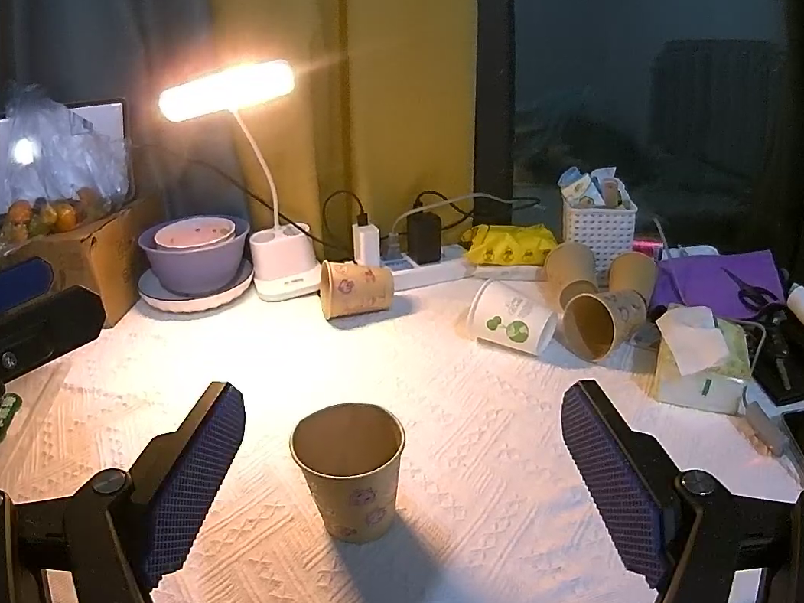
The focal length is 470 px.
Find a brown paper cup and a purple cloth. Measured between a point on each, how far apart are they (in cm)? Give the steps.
Brown paper cup: at (352, 288), depth ≈ 56.3 cm
Purple cloth: at (691, 281), depth ≈ 55.0 cm
Difference in the image plane ≈ 45.0 cm
Depth difference = 56.3 − 55.0 = 1.3 cm
Straight-line distance = √(difference in the image plane² + depth difference²) = √(45.0² + 1.3²) = 45.0 cm
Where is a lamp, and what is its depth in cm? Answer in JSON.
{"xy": [284, 257], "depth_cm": 66.5}
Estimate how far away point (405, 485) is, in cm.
33.7
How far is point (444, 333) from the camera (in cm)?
55.3
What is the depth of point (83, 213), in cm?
53.7
